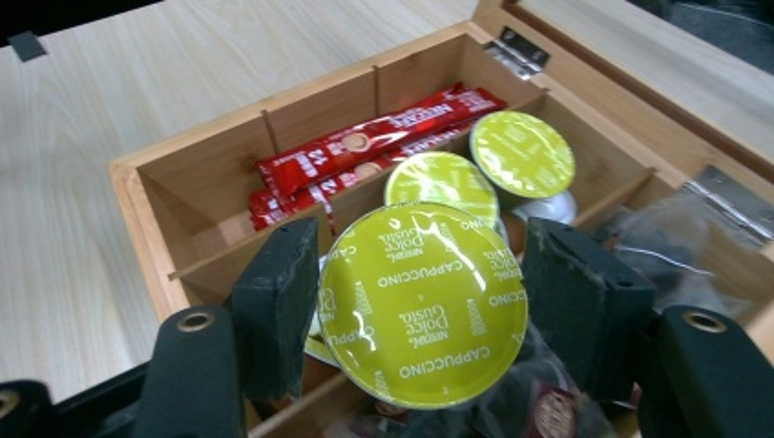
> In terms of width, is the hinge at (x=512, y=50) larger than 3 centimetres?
no
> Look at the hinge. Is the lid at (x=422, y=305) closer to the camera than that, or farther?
closer
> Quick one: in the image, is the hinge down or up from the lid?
up
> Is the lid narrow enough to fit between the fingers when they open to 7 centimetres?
yes
